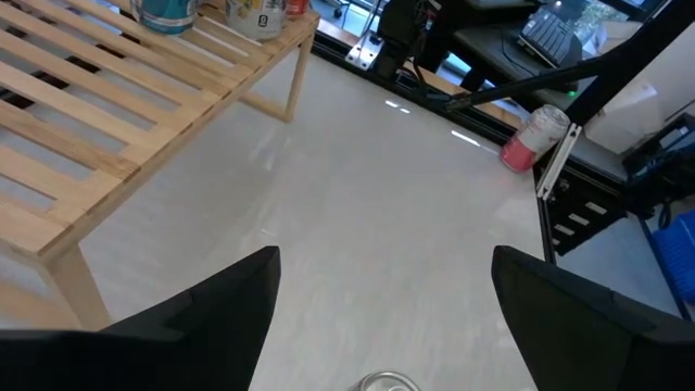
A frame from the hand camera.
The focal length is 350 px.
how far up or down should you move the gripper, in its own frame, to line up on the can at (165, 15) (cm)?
9.9 up
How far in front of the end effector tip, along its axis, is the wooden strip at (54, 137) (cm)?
10.8
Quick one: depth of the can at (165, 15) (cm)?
28.2
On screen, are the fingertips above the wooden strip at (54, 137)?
no
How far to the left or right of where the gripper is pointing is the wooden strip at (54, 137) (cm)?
18.5 left
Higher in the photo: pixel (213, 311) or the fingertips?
the fingertips
